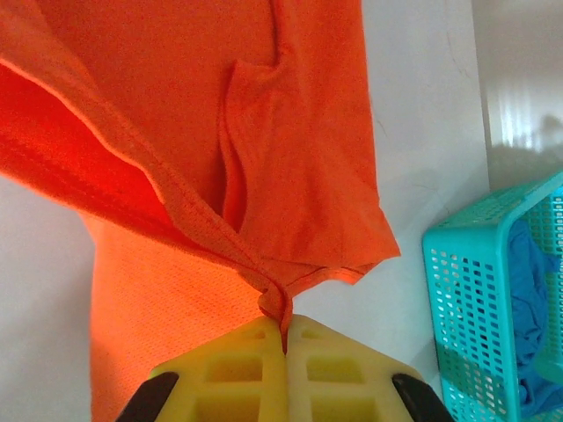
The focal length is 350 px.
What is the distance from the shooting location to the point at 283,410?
0.06m

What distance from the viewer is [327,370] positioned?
0.07 meters

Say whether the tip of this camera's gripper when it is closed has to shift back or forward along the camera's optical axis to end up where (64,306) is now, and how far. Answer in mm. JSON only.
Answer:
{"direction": "forward", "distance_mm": 111}

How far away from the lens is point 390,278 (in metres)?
0.38

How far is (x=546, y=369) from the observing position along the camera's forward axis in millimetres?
515

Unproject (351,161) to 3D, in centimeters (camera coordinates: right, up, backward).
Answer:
(6.8, 4.7, -32.9)

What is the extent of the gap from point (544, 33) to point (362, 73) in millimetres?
288

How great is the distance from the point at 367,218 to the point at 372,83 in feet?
0.45

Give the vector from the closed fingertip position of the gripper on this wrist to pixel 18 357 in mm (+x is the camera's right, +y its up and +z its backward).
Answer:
(-149, -49, -99)

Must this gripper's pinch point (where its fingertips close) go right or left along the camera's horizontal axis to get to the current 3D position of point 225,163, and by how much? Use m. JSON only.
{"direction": "left", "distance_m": 0.040}

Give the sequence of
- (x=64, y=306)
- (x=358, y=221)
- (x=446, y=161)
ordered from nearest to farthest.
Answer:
(x=64, y=306) → (x=358, y=221) → (x=446, y=161)

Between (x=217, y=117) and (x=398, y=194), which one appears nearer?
(x=217, y=117)

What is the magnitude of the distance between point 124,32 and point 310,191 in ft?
0.59

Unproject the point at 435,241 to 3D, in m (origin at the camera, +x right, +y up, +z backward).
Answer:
(0.176, -0.034, -0.391)

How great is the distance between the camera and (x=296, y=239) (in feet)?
0.96

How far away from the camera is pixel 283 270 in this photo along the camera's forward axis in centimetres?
28.9

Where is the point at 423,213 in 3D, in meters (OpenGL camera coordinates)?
(0.172, -0.003, -0.412)

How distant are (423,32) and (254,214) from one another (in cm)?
30.4

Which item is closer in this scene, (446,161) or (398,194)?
(398,194)

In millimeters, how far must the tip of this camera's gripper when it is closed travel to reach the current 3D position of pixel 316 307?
236

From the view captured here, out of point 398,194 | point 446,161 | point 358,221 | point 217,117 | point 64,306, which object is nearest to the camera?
point 64,306

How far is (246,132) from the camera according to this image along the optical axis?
10.33 inches

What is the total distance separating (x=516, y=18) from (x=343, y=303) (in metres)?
0.43

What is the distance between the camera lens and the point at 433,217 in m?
0.42

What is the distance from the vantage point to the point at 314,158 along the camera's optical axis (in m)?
0.30

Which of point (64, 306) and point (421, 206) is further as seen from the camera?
point (421, 206)

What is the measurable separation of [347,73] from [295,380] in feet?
0.99
